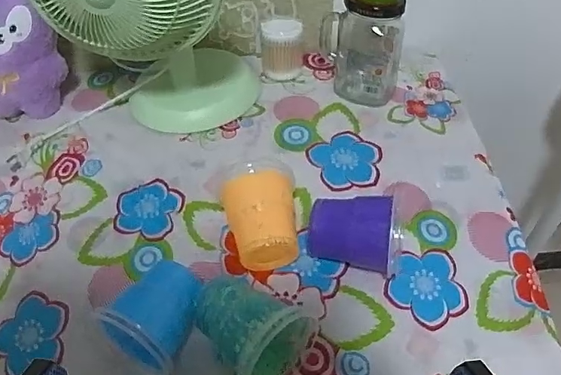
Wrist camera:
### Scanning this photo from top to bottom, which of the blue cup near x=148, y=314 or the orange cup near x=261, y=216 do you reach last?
the blue cup

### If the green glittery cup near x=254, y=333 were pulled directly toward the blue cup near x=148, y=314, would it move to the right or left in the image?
left

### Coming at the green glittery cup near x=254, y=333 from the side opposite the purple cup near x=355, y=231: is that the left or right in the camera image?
left

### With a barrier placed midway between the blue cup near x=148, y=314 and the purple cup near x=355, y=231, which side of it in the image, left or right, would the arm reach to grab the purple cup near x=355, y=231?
right

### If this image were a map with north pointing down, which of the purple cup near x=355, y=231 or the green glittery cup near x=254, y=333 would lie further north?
the green glittery cup

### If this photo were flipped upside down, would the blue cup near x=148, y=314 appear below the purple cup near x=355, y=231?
no

